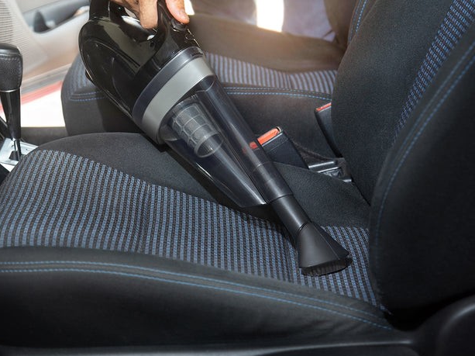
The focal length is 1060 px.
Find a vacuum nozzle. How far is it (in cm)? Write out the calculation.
Pixel: (319, 251)
Edge pixels: (298, 232), (340, 270)
Size in the image = sqrt((340 - 298)^2 + (270 - 232)^2) = 57 px
True size ≈ 6.5 cm
Distance from the camera = focal length * true size / size in the image = 1060 * 6.5 / 57 = 120.9 cm
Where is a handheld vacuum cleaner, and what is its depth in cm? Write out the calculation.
Pixel: (194, 116)
Edge pixels: (91, 2), (339, 269)
Size in the image = sqrt((339 - 91)^2 + (269 - 2)^2) = 364 px
True size ≈ 45.3 cm
Distance from the camera = focal length * true size / size in the image = 1060 * 45.3 / 364 = 131.9 cm
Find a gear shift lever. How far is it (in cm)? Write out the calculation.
Pixel: (8, 85)
Edge pixels: (1, 43), (18, 160)
Size in the image = sqrt((18 - 1)^2 + (160 - 43)^2) = 118 px
True size ≈ 17.6 cm
Distance from the camera = focal length * true size / size in the image = 1060 * 17.6 / 118 = 158.1 cm
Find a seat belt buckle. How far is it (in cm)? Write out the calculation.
Pixel: (327, 126)
Edge pixels: (321, 105), (335, 154)
Size in the image = sqrt((335 - 321)^2 + (154 - 105)^2) = 51 px
True size ≈ 7.0 cm
Distance from the camera = focal length * true size / size in the image = 1060 * 7.0 / 51 = 145.5 cm
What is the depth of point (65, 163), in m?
1.364
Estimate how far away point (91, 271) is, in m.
1.165
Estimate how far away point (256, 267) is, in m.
1.201
